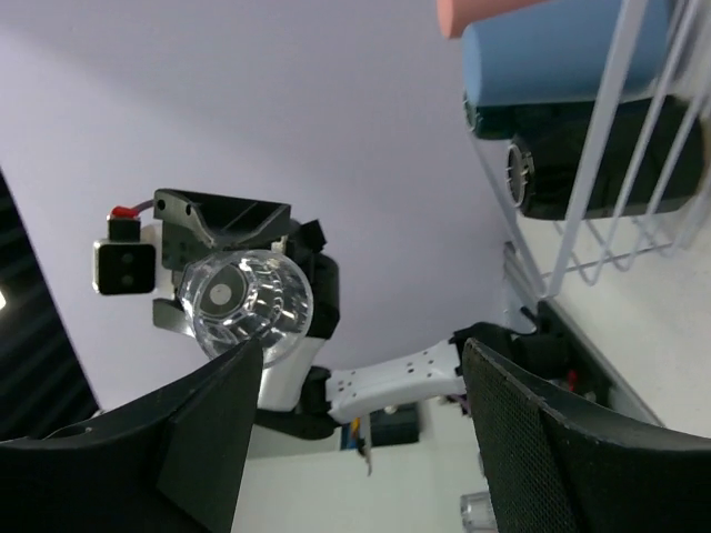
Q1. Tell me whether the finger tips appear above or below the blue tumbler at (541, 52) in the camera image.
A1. below

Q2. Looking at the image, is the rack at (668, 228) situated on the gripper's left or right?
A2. right

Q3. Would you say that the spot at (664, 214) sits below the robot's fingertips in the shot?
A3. no

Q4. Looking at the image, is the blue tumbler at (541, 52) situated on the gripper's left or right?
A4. right

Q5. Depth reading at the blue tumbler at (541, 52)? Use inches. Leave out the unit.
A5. 12.1

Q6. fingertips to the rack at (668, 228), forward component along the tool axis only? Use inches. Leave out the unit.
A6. 6.9

